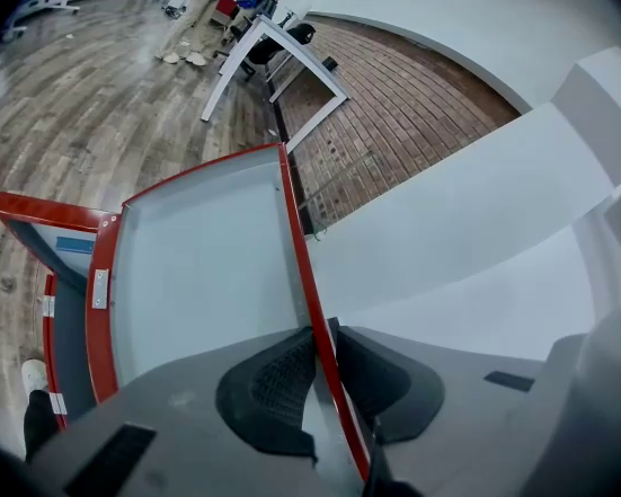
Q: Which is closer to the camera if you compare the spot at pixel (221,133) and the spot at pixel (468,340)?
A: Looks like the spot at pixel (468,340).
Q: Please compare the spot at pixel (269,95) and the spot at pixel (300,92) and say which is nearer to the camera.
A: The spot at pixel (300,92) is closer.
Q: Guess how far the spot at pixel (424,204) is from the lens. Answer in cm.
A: Close to 52.6 centimetres.
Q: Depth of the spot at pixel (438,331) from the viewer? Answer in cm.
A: Somewhere near 58.2 centimetres.
